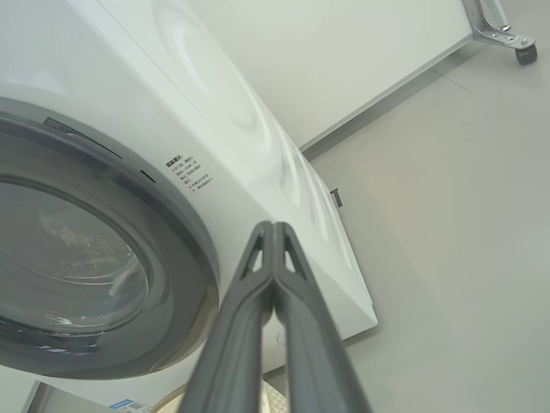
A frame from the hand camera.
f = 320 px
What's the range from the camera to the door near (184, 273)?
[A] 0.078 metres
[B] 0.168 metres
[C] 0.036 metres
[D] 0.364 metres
[D]
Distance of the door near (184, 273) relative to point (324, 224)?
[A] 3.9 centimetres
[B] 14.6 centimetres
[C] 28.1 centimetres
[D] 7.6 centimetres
[C]
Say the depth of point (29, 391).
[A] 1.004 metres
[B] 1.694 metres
[A]
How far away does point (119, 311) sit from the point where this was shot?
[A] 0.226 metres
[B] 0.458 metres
[B]
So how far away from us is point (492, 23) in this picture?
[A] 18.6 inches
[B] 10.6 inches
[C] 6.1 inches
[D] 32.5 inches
[D]
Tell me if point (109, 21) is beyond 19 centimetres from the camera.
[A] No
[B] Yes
[B]
